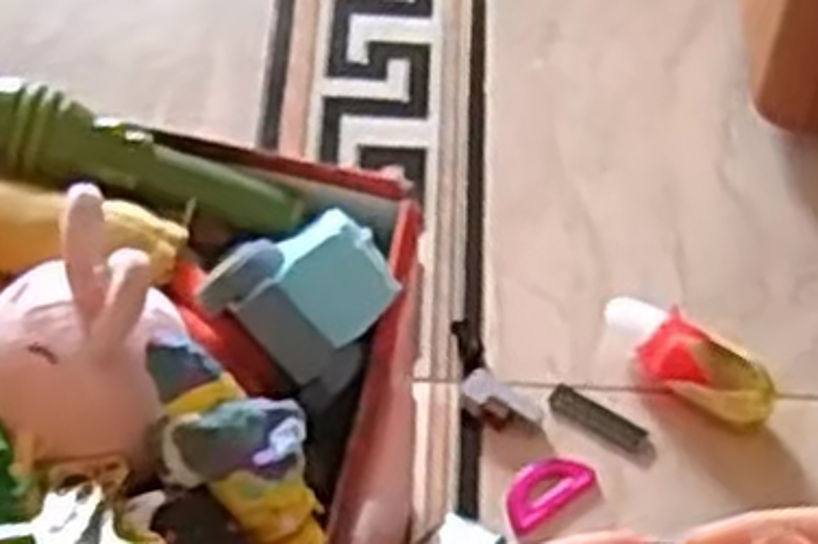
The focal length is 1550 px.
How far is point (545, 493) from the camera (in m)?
0.889
